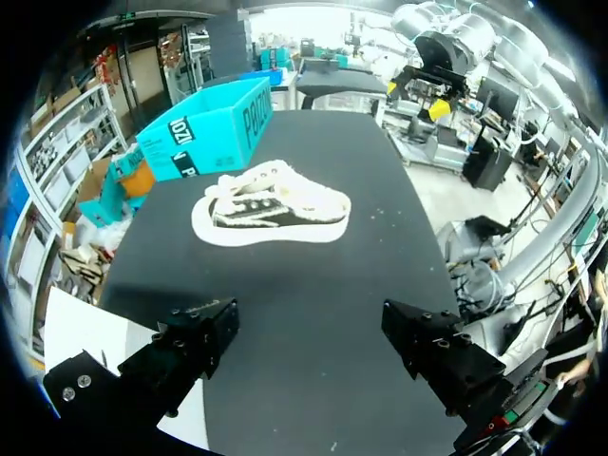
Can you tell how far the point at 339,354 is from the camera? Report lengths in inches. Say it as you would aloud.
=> Eight inches.
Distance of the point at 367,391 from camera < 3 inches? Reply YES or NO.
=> NO.
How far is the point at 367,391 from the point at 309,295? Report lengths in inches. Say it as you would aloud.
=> Six inches.
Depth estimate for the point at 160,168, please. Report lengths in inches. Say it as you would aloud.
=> Fifteen inches.
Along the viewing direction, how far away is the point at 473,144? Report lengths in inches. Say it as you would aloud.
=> Sixty-one inches.
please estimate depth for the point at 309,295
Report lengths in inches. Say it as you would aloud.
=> Ten inches.
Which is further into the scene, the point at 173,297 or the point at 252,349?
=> The point at 173,297.
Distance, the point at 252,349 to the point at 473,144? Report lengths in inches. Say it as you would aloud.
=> One hundred two inches.
